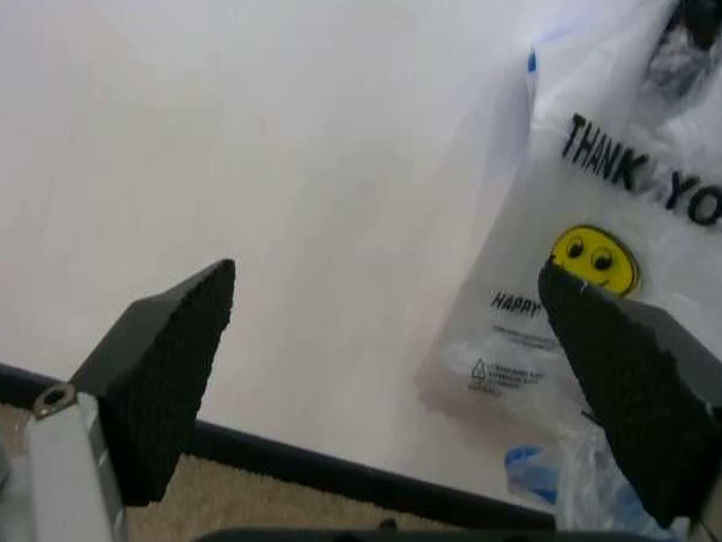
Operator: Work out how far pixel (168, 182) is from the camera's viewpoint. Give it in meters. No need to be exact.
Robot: Somewhere near 0.44 m.
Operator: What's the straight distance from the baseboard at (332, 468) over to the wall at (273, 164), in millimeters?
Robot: Close to 344 mm.
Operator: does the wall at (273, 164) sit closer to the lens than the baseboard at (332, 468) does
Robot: yes
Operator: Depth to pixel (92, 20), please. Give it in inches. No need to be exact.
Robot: Around 15 in.
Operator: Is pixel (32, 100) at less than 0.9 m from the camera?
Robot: yes
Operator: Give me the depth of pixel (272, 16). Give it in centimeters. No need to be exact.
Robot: That's 38 cm.
